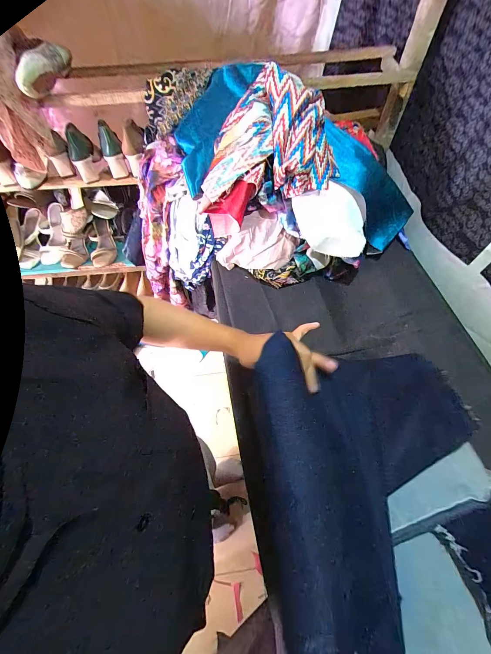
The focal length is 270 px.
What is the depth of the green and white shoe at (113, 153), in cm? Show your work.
Opposite edges: (102, 120), (120, 179)
Actual size parallel to the image plane: about 18.7 cm
Apparent size = sqrt((120 - 102)^2 + (179 - 120)^2) = 62 px
Depth = focal length * actual size / apparent size = 270 * 18.7 / 62 = 81.4 cm
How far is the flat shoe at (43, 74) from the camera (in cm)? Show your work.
Opposite edges: (64, 47), (21, 92)
Actual size parallel to the image plane: about 15.7 cm
Apparent size = sqrt((64 - 21)^2 + (92 - 47)^2) = 62 px
Depth = focal length * actual size / apparent size = 270 * 15.7 / 62 = 68.4 cm
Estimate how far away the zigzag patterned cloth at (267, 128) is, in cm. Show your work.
Opposite edges: (274, 63), (275, 190)
Actual size parallel to the image plane: about 25.0 cm
Apparent size = sqrt((275 - 274)^2 + (190 - 63)^2) = 127 px
Depth = focal length * actual size / apparent size = 270 * 25.0 / 127 = 53.1 cm
